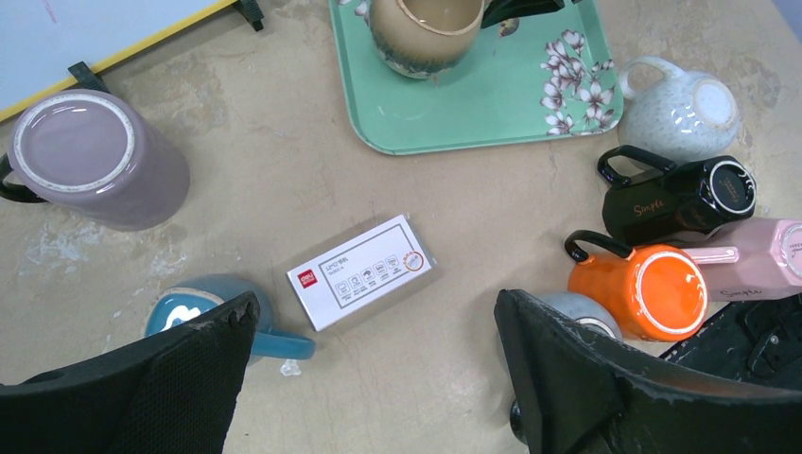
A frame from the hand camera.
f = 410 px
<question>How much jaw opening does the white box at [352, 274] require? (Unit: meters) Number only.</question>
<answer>0.054</answer>
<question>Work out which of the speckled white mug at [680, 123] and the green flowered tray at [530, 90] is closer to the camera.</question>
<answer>speckled white mug</answer>
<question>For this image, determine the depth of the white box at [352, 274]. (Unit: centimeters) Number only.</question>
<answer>34.0</answer>
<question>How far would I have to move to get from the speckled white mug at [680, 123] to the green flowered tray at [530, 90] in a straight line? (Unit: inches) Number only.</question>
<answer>5.9</answer>
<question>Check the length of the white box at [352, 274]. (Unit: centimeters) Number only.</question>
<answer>11.0</answer>
